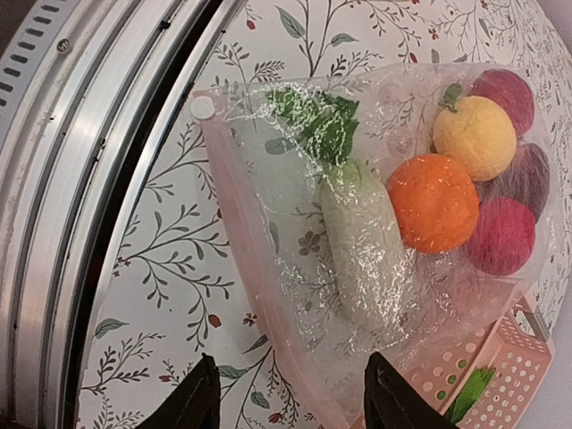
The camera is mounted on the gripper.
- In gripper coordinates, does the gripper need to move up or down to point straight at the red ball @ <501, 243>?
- Down
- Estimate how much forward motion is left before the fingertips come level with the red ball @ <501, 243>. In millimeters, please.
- Approximately 119 mm
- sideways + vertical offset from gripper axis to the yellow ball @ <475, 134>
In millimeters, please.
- Right by 144 mm / up by 57 mm
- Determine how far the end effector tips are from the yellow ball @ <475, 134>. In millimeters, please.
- Approximately 210 mm
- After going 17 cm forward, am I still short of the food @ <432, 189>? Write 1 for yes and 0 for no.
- 0
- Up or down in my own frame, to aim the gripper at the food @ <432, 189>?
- Up
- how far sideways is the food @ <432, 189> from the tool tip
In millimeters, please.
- Right by 97 mm
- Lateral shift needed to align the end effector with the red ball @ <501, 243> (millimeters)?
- Right by 181 mm
